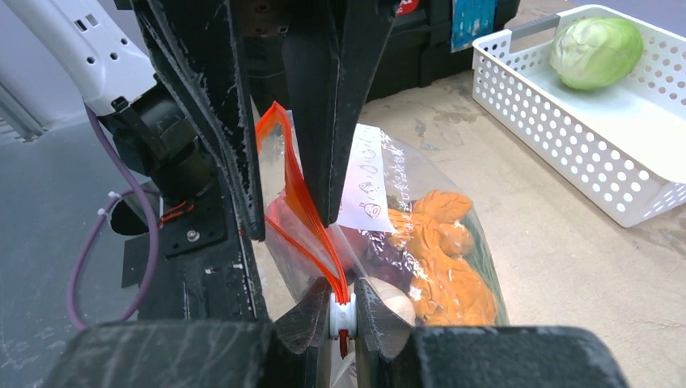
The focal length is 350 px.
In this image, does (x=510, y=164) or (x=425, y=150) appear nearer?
(x=510, y=164)

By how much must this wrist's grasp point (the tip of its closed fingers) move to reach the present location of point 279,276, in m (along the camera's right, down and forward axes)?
(-0.070, 0.046, 0.220)

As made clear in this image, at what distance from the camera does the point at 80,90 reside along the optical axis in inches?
12.46

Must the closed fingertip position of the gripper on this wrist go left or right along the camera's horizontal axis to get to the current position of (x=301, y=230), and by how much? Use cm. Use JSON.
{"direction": "left", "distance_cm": 1.8}

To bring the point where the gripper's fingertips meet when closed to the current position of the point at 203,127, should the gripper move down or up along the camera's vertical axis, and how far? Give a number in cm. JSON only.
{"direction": "up", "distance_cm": 6.0}

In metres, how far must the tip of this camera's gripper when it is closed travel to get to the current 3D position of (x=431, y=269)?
0.08

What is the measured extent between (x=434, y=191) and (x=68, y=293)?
1.286 ft

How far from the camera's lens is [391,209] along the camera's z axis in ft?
0.70

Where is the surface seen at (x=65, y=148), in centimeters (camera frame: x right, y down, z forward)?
(-44.8, -7.9, 54.7)

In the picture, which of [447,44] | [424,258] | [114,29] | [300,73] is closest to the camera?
[300,73]

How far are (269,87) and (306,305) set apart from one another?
0.38 meters

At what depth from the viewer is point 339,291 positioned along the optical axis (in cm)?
12.2

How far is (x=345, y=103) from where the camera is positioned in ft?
0.34

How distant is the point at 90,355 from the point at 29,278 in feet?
1.63

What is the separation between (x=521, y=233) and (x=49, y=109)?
73.8cm

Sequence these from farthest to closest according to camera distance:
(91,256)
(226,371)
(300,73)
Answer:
(91,256) → (300,73) → (226,371)

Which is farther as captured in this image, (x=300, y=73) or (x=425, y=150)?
(x=425, y=150)

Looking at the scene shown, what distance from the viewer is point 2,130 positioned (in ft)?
1.87

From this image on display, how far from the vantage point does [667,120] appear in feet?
1.44

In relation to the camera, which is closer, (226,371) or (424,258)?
(226,371)

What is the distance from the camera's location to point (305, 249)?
149 millimetres

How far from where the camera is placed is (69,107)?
0.59 m

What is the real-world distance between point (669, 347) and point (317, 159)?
13.35 inches

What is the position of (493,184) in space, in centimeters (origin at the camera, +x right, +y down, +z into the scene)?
(16.8, -1.6, 40.9)

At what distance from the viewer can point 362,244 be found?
7.53 inches

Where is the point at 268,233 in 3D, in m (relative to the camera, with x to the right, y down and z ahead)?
(-0.042, 0.018, 0.182)

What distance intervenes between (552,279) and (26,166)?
28.41 inches
